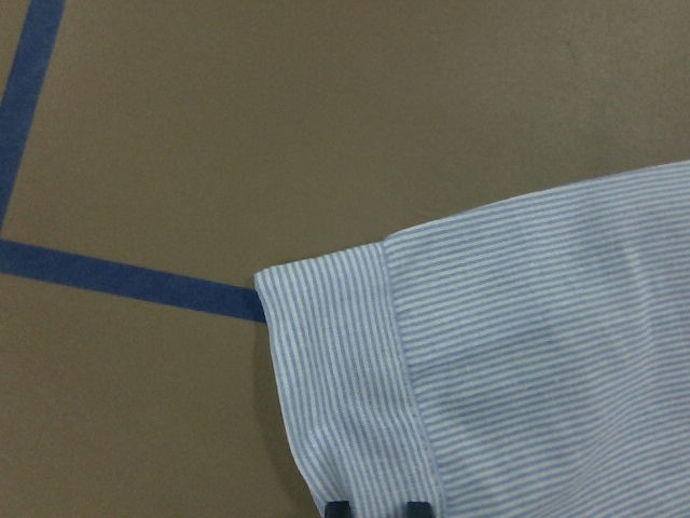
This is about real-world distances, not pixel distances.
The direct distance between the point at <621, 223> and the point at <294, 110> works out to 13 cm.
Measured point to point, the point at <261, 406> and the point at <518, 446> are 9 cm apart.
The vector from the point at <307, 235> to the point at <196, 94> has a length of 6 cm.
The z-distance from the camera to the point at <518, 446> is 17 cm.
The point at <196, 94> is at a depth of 16 cm.
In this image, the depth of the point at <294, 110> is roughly 17 cm.
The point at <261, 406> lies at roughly 16 cm from the camera.
